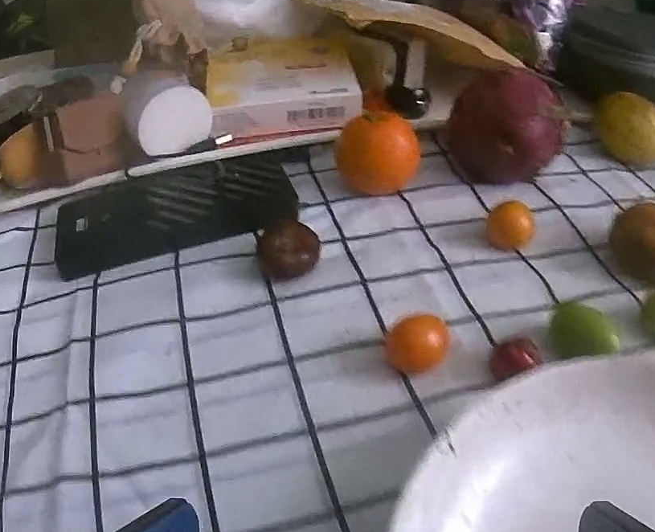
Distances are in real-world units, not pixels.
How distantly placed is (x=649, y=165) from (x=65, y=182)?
416 mm

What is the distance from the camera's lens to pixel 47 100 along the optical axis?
374 mm

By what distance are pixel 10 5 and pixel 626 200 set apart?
0.734 metres

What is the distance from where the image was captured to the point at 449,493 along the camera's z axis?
190 millimetres

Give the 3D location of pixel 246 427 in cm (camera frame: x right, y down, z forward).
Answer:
(-3.5, 6.6, 24.1)

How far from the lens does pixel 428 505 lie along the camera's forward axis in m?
0.182

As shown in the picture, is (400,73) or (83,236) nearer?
(83,236)

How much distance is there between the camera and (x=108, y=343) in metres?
0.279

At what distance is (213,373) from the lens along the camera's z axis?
0.868ft

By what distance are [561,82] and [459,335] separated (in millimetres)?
317

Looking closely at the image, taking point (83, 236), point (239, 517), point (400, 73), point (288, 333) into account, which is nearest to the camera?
point (239, 517)

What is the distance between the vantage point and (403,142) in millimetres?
348

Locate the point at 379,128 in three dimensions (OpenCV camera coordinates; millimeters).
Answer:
(29, -82, 347)

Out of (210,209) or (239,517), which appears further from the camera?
(210,209)

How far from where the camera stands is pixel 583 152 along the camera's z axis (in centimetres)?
41.8

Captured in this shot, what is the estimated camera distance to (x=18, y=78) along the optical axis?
48.1cm

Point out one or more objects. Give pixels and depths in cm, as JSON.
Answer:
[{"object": "white floral bowl", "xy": [564, 469], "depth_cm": 20.9}, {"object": "large purple-red fruit", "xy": [505, 128], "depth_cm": 34.3}, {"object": "dark plum", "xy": [288, 248], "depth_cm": 30.2}, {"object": "yellow fruit", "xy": [634, 128], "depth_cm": 38.4}, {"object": "black box", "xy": [174, 220], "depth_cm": 34.0}, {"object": "small red fruit", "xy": [516, 357], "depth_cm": 24.7}]

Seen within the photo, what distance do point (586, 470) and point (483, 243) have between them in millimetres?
155
